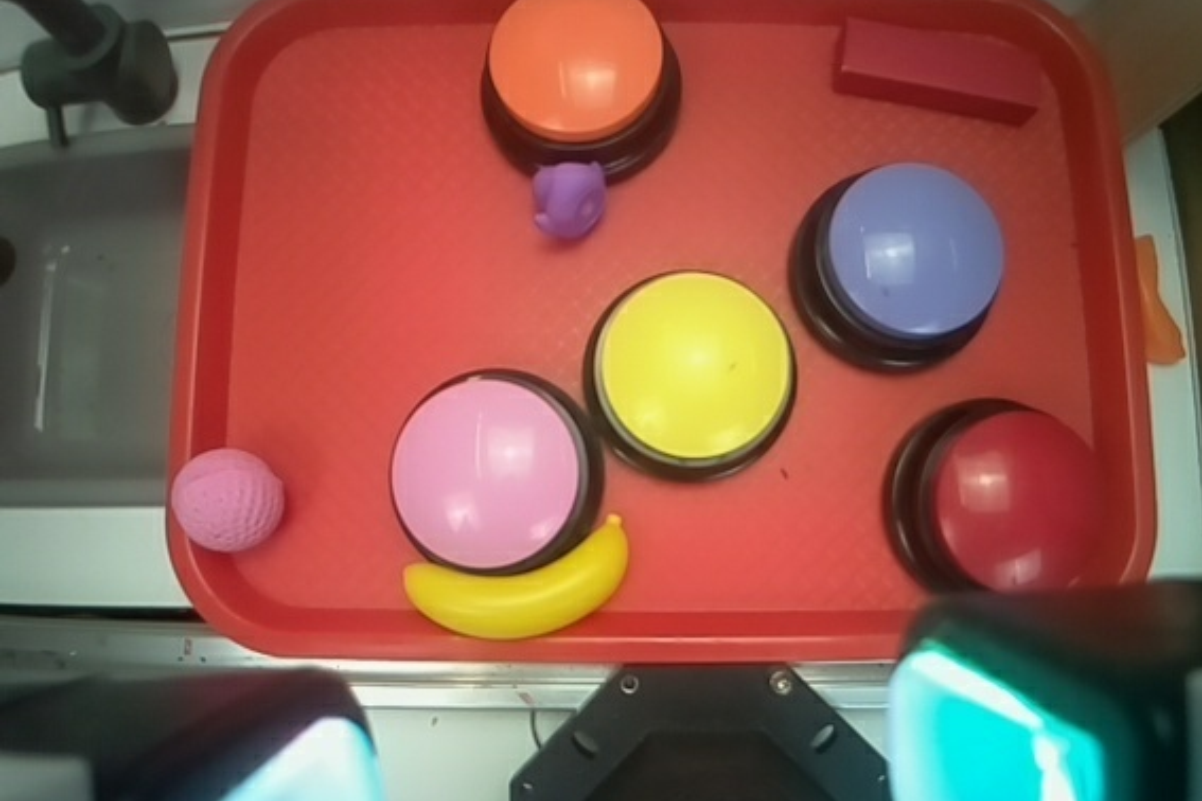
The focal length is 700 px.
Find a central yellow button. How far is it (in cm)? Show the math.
Position in the image: (694, 371)
Edge pixels: (690, 272), (690, 479)
Apparent span = 479 - 272 = 207 px
Real span: about 7.8 cm
Distance from the camera = focal length * real span / apparent span = 700 * 7.8 / 207 = 26.4 cm
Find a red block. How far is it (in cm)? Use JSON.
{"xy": [935, 68], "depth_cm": 29.7}
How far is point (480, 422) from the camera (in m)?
0.25
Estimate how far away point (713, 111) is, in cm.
30.4
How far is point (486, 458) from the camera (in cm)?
24.8
